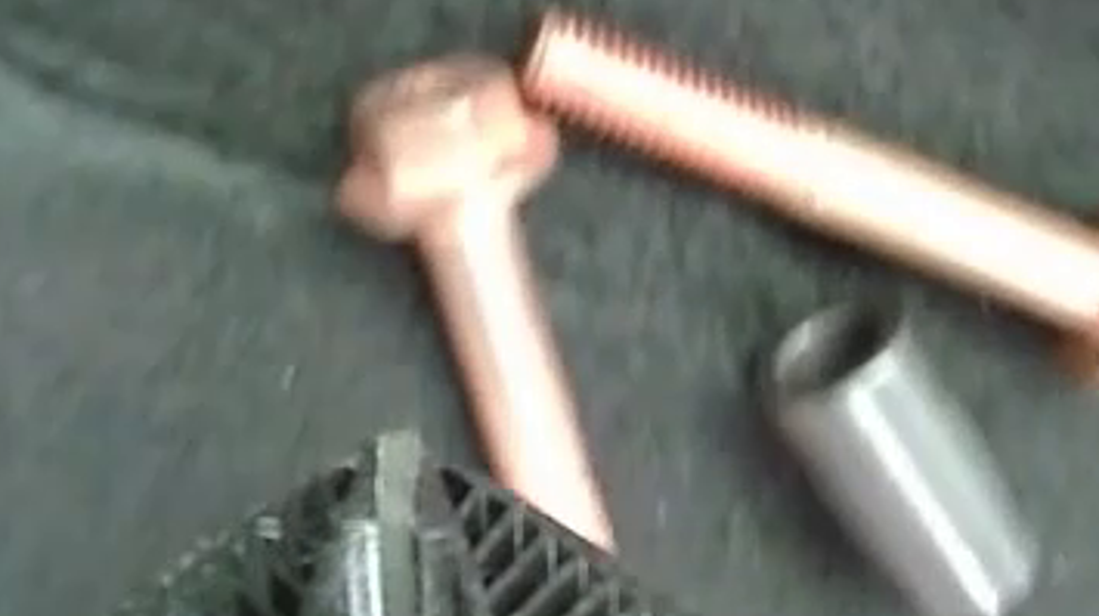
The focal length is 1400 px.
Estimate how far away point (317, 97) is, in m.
0.12
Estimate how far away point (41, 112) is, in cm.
12.4
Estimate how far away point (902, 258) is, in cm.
12.8
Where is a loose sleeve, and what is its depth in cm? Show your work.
Location: (905, 465)
Edges: (834, 515), (974, 422)
Apparent span = √((974 - 834)² + (515 - 422)²) = 168 px
Physical span ≈ 1.6 cm
Depth = focal length × physical span / apparent span = 1400 × 1.6 / 168 = 13.3 cm
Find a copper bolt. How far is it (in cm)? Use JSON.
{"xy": [478, 270], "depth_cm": 12.3}
